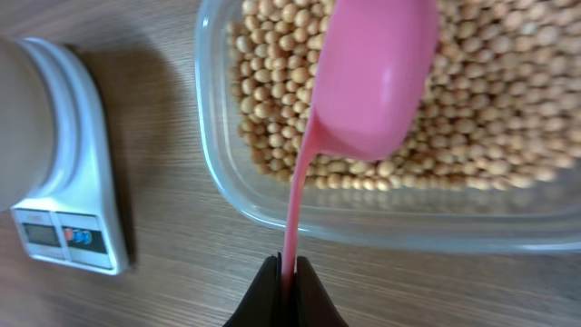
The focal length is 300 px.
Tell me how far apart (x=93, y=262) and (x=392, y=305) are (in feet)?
0.88

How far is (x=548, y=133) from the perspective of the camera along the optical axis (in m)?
0.11

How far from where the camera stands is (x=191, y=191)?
0.24 meters

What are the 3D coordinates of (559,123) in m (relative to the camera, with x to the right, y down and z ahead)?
(0.101, -0.015, 0.108)

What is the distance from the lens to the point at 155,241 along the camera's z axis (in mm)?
260

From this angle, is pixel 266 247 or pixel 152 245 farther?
pixel 152 245

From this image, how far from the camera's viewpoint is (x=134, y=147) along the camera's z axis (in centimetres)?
25.6

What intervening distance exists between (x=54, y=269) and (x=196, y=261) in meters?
0.22

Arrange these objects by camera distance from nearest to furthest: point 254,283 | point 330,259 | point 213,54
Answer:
point 254,283 → point 213,54 → point 330,259

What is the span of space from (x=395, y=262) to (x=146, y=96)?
225mm

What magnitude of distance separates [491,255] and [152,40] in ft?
0.89

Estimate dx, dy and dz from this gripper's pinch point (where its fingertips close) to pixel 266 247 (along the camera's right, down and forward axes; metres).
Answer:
(-0.015, 0.026, 0.118)

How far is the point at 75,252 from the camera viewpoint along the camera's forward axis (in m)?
0.29

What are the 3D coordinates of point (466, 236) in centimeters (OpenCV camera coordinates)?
(6.1, 2.5, 10.0)

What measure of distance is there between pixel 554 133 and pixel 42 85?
1.031ft

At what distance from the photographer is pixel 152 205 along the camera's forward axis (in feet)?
0.84

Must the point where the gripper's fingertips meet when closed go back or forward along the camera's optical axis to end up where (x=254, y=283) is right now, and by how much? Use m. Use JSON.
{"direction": "back", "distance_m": 0.022}

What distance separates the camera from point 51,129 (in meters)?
0.23

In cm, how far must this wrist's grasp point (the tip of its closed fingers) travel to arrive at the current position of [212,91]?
8.4

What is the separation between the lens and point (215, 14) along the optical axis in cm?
12.4

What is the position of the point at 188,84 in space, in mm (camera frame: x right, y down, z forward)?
(-75, -59, 223)

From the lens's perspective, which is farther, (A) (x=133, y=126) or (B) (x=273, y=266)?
(A) (x=133, y=126)

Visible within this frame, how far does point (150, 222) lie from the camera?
26.0 cm

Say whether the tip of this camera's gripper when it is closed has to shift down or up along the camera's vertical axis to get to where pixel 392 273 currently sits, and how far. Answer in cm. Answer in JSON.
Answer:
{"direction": "down", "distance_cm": 3.2}

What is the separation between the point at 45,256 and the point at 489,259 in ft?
1.32

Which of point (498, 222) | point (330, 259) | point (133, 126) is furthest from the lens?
point (133, 126)

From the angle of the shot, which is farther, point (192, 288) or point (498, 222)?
point (192, 288)
